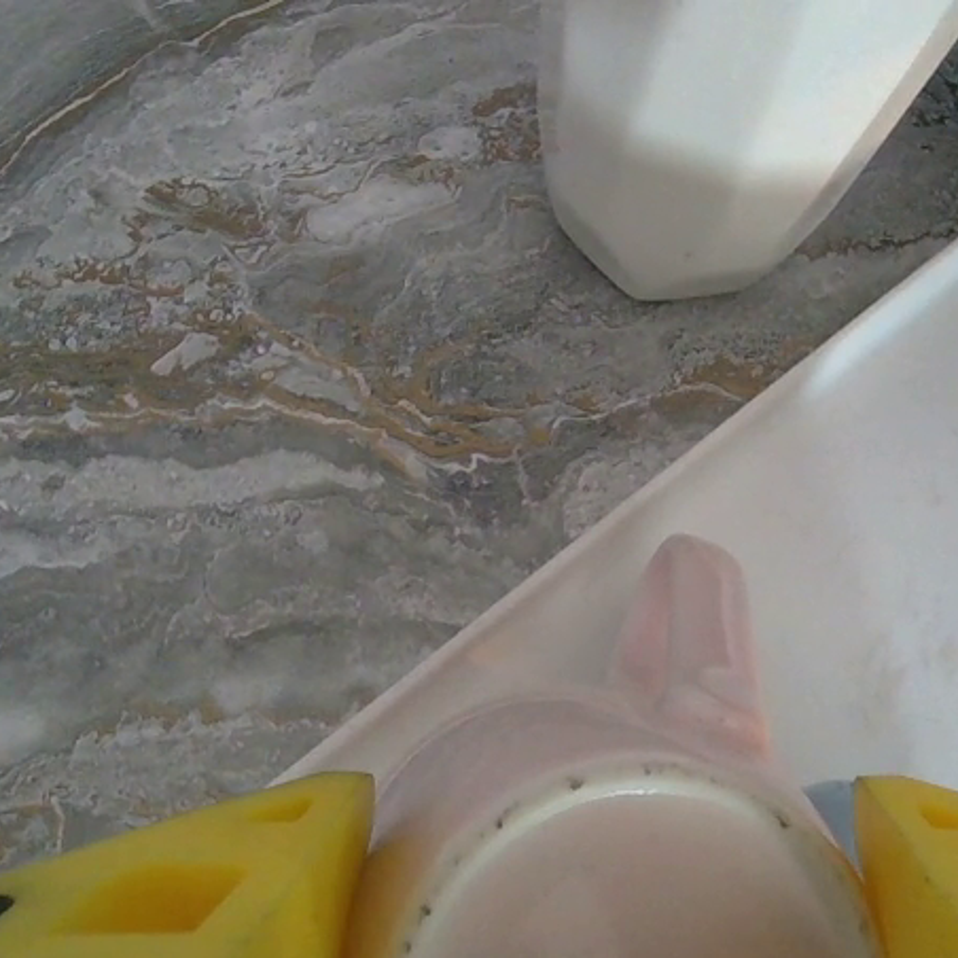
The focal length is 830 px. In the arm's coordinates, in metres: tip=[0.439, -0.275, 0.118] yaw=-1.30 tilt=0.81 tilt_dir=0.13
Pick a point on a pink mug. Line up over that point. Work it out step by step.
Pink mug: pixel (632, 946)
Going straight down, the gripper lands at: (613, 822)
Error right in the image ≈ 0.001 m
Error up in the image ≈ -0.012 m
Image right, in the arm's axes = (cos(yaw), sin(yaw)) = (cos(-1.30), sin(-1.30)) = (0.267, -0.964)
Image up, in the arm's axes = (-sin(yaw), cos(yaw)) = (0.964, 0.267)
Move = error right × image right + error up × image up = 0.001 × (0.267, -0.964) + (-0.012) × (0.964, 0.267) = (-0.011, -0.004) m
New position = tip + move = (0.439, -0.275) + (-0.011, -0.004) = (0.428, -0.279) m
Length of the move = √((-0.011)² + (-0.004)²) = 0.012 m
Lined up to begin with (within 0.02 m)? 0.012 < 0.02, so yes
